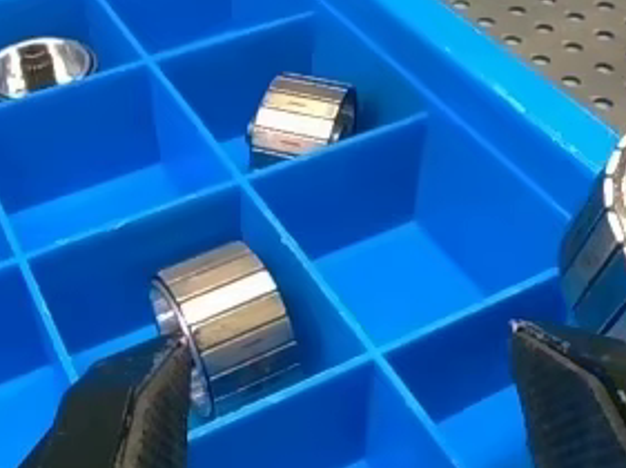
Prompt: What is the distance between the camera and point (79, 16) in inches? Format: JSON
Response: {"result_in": 10.9}

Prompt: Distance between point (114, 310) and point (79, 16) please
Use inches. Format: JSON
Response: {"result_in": 4.6}

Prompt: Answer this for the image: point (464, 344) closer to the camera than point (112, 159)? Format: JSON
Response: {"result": true}

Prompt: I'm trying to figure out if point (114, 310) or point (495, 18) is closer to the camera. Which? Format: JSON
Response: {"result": "point (114, 310)"}

